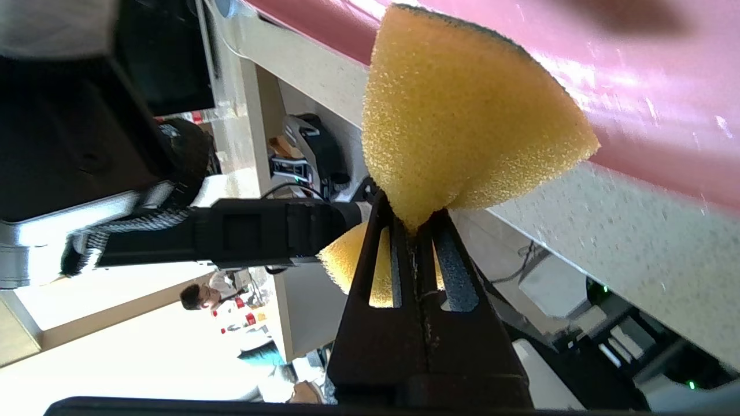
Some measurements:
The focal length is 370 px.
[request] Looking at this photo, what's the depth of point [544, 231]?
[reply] 32 cm.
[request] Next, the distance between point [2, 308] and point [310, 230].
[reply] 345 cm.
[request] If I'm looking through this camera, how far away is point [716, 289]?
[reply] 22 cm.
